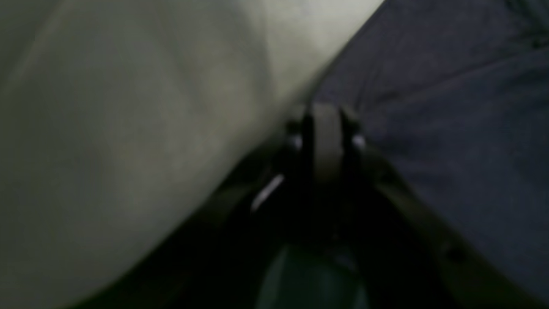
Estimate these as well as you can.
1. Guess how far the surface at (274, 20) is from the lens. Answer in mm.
about 248 millimetres
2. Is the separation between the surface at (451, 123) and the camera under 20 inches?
yes
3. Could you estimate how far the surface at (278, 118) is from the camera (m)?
about 0.240 metres
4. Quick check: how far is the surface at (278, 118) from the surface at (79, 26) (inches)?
about 5.2 inches
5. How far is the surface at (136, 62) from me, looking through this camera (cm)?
about 21.7 centimetres
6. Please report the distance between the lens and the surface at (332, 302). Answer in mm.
about 233 millimetres
